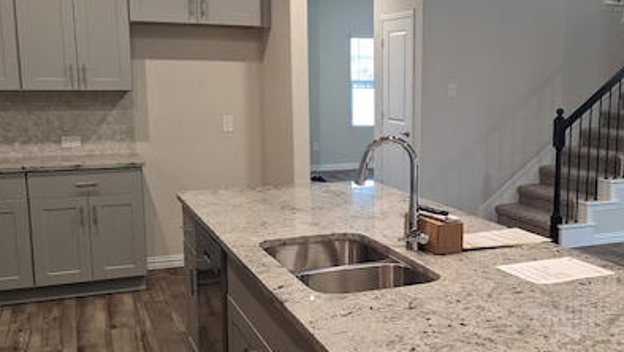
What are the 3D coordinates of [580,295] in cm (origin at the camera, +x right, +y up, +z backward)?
(71, -32, -180)

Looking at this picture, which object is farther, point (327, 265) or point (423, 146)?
point (423, 146)

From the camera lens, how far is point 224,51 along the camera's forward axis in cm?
539

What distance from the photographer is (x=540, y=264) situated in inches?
83.0

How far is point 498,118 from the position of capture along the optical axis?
654 cm

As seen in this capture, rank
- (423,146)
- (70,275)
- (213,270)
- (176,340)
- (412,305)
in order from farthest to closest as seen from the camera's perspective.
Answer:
(423,146) > (70,275) > (176,340) > (213,270) > (412,305)

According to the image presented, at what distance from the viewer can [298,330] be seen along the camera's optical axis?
168 cm

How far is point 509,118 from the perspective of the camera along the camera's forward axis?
658 centimetres

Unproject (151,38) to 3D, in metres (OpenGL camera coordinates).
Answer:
(-1.14, 0.98, -5.21)

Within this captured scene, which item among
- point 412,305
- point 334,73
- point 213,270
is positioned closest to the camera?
point 412,305

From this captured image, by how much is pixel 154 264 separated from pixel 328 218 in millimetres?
2922

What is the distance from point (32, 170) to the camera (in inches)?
182

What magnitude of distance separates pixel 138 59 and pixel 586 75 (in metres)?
4.28

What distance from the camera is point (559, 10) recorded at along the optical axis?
21.7 feet

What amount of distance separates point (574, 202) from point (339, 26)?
5002 mm

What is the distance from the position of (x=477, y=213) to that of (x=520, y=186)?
512 millimetres

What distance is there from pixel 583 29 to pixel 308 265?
17.3ft

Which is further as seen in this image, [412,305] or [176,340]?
[176,340]

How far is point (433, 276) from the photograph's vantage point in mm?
2039

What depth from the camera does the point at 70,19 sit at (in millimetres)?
4821

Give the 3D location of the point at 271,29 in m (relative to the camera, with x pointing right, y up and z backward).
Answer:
(-0.28, 1.05, -5.14)

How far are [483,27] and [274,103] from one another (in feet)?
7.82

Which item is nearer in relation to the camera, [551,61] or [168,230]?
[168,230]
